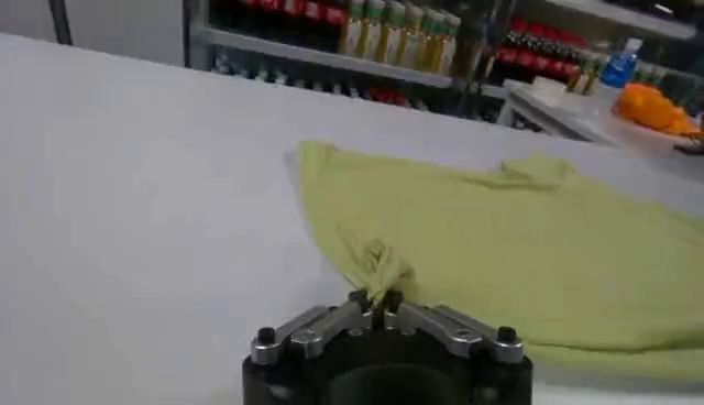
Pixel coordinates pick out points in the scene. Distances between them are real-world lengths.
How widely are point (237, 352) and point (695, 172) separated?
0.966 meters

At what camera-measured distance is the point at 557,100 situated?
3.650 feet

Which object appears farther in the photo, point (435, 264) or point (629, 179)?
point (629, 179)

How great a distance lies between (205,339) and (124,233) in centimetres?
11.0

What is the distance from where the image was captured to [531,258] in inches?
13.14

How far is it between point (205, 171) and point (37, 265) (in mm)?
153

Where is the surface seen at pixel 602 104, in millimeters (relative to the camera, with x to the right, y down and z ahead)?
(679, -268, 968)

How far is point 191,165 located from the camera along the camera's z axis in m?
0.350

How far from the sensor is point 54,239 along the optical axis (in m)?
0.238

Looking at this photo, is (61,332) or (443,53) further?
(443,53)

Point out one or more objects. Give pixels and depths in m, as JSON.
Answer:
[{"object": "fabric", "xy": [516, 242], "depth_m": 0.351}]

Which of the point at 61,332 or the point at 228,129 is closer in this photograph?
the point at 61,332

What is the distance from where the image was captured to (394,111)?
2.045 feet

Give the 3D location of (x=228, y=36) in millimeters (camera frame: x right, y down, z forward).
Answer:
(-390, -534, 1157)

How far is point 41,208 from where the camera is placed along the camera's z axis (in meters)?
0.258

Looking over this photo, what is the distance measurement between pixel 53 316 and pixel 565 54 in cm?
171.8

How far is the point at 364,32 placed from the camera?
1.234 meters

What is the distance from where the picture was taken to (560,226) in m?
0.392
